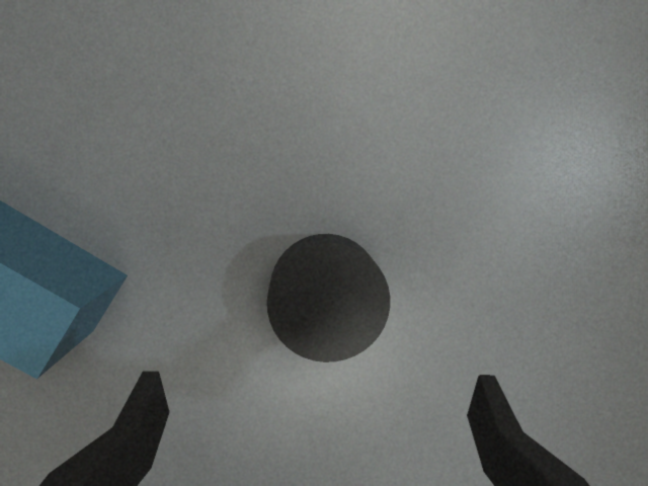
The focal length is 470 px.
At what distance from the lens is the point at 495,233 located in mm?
230

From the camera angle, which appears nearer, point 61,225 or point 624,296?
point 61,225

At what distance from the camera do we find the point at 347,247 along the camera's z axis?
0.199m

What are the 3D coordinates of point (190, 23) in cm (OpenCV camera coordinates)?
(-5.8, -9.5, 20.5)

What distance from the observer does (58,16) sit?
0.202 metres

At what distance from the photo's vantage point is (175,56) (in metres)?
0.207

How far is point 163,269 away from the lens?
22.3cm

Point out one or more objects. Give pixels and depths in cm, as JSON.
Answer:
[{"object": "cap", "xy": [327, 299], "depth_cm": 20.3}]

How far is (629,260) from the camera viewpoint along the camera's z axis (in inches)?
9.31

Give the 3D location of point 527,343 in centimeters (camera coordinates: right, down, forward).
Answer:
(10.4, 5.2, 24.1)

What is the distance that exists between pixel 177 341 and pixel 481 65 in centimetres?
19.4

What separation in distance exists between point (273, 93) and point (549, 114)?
129mm

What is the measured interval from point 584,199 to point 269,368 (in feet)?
0.575

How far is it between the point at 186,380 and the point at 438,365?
0.416 ft

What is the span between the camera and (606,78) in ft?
0.722

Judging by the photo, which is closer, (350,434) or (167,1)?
(167,1)

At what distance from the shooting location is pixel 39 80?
0.205 m

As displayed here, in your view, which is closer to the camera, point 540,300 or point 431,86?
point 431,86
